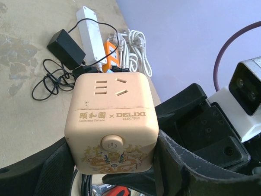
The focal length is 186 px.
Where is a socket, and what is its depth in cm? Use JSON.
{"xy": [112, 122], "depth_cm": 10.5}
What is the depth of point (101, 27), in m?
0.584
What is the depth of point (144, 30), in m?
0.795
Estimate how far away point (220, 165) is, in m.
0.158
